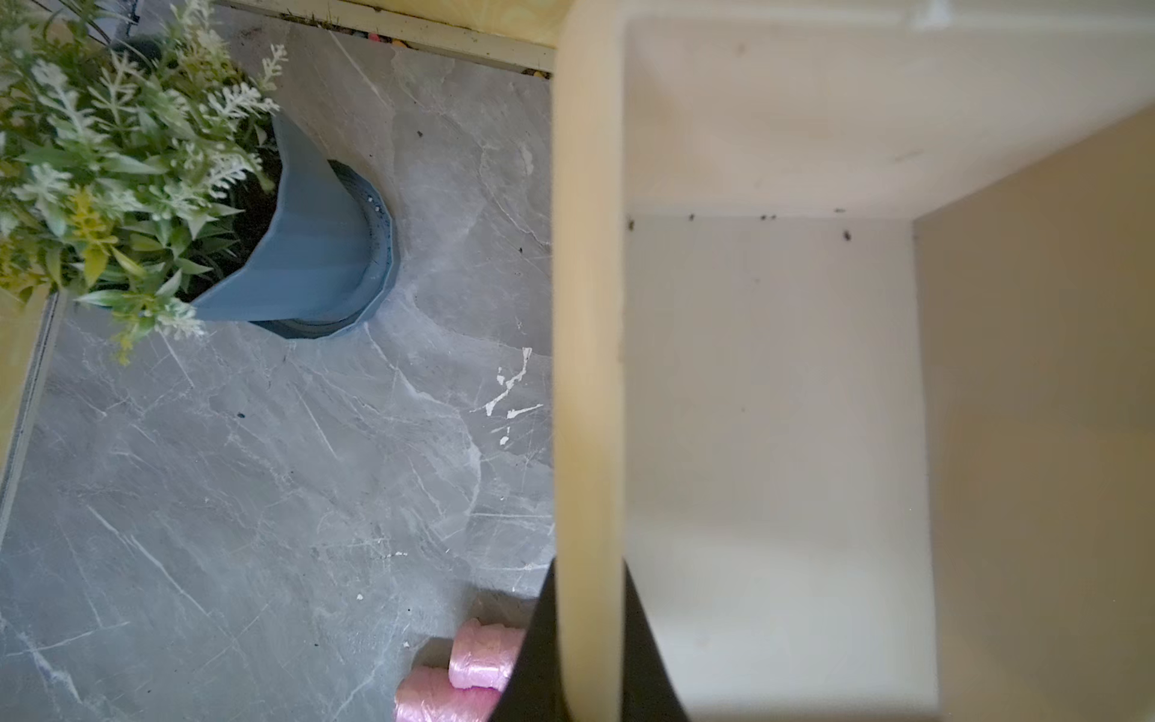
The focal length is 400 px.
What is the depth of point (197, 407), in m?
0.32
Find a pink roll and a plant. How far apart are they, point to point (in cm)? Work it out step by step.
Pink roll: at (487, 648), depth ≈ 28.6 cm
Plant: at (134, 136), depth ≈ 15.8 cm
Difference across the image ≈ 29.6 cm
Depth difference = 28.6 - 15.8 = 12.8 cm
Straight-line distance = √(difference across the image² + depth difference²) = √(29.6² + 12.8²) = 32.2 cm
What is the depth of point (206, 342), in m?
0.32
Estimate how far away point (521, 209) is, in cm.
33.6
